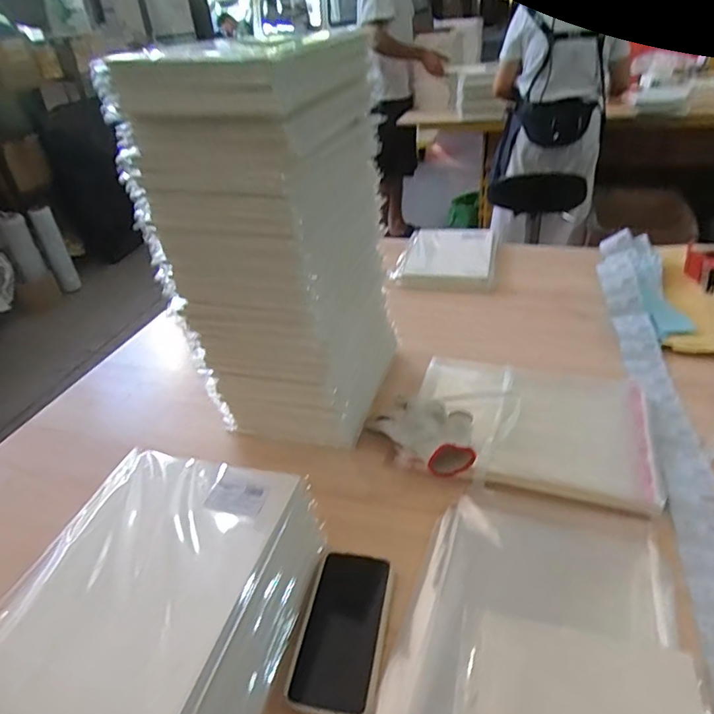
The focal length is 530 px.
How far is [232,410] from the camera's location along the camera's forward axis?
2.626 ft

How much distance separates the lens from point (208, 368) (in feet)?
2.472

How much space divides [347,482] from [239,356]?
0.750 ft

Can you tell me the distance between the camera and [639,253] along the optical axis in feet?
3.676

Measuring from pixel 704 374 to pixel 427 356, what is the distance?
17.53 inches

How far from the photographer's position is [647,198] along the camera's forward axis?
236.3cm

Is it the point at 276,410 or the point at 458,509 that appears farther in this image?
the point at 276,410

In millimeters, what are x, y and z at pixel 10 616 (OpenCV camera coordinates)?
(-290, 218, 443)

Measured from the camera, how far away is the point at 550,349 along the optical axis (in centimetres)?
101.4

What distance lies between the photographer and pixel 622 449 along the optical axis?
0.694m

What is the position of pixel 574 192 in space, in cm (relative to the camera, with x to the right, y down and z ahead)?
(80.4, -60.9, 195.5)

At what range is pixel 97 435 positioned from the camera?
3.107 feet

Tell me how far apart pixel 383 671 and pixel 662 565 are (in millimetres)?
319

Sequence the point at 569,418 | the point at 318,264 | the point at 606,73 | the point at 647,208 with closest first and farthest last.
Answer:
1. the point at 318,264
2. the point at 569,418
3. the point at 606,73
4. the point at 647,208

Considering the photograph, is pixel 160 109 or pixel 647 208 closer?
pixel 160 109

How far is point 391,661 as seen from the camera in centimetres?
51.7

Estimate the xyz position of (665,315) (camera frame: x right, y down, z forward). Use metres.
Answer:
(0.555, -0.074, 0.951)

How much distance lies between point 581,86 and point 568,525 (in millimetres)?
1963

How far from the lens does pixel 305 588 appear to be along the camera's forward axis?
1.842 ft

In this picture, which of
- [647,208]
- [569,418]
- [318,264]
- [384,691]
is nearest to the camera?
[384,691]

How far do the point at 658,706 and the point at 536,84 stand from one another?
218.9cm

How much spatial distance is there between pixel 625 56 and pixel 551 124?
519 millimetres

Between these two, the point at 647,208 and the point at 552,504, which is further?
the point at 647,208
